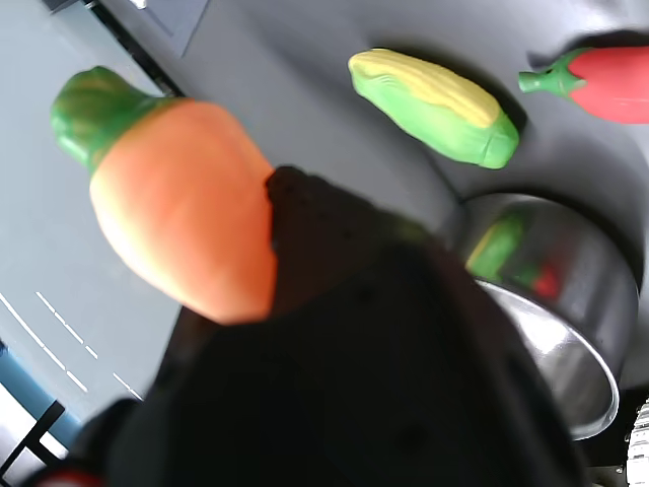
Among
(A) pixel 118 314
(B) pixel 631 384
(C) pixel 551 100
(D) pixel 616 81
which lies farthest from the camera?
(A) pixel 118 314

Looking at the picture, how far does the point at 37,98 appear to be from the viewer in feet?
1.256

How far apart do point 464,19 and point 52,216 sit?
1.389 feet

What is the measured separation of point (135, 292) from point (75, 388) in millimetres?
135

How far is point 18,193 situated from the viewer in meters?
0.374

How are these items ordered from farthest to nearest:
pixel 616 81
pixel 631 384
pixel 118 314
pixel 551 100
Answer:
pixel 118 314 → pixel 631 384 → pixel 551 100 → pixel 616 81

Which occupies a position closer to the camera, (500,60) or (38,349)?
(500,60)

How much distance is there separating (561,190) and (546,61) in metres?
0.094

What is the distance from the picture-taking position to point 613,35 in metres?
0.152

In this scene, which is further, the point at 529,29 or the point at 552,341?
the point at 552,341

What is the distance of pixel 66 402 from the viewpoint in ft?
1.311

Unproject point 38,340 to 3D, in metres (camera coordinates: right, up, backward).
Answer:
(-0.299, -0.102, -0.385)

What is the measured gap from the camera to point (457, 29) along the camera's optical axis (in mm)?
220

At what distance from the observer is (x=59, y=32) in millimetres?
395

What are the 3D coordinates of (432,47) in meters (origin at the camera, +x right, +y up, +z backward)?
(0.074, 0.125, -0.242)

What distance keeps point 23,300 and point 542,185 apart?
0.492 meters

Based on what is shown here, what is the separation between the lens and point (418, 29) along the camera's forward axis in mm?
239

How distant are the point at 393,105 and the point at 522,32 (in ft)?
0.304

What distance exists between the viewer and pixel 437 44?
0.238 m

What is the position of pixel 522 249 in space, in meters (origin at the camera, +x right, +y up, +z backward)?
(0.122, -0.001, -0.233)

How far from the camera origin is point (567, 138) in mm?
222

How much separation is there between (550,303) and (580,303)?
0.079 feet

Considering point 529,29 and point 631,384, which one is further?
point 631,384
